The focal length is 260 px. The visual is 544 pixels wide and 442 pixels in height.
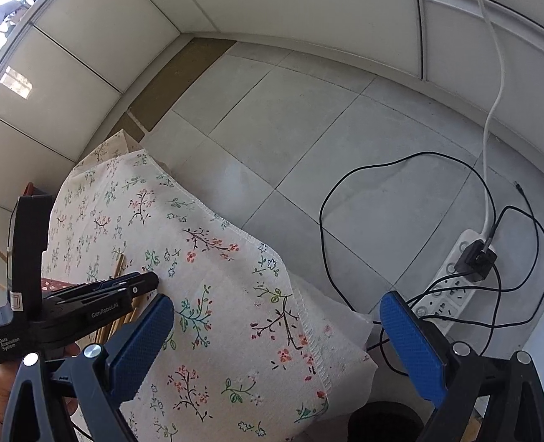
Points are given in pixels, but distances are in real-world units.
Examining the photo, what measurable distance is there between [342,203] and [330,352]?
34.1 cm

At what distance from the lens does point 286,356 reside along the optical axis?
6.53 inches

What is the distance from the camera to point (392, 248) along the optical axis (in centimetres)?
40.0

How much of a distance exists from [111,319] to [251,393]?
4.64 inches

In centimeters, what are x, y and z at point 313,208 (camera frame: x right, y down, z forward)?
(7.9, -2.4, 48.4)

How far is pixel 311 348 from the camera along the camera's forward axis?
161mm

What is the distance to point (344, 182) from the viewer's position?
1.552 feet

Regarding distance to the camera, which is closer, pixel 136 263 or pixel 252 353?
pixel 252 353

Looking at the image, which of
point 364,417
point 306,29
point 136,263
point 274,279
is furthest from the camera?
point 306,29

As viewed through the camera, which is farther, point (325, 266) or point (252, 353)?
point (325, 266)

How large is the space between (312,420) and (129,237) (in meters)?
0.278

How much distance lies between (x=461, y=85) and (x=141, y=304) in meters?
0.559

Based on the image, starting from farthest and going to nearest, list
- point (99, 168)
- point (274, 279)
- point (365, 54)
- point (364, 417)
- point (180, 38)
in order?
point (180, 38) > point (365, 54) > point (99, 168) > point (364, 417) > point (274, 279)

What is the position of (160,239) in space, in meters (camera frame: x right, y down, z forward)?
(-0.119, 0.019, 0.255)

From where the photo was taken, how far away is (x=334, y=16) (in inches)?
14.87

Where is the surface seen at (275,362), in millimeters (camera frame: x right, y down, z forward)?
(2, 102, 167)

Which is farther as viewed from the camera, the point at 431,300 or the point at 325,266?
the point at 325,266

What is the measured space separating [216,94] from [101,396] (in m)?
0.846

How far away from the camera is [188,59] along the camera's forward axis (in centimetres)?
94.4

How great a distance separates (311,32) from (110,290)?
622 mm

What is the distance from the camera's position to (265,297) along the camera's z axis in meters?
0.198

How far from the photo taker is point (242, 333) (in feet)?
0.605

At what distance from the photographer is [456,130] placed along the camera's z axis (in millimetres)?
399
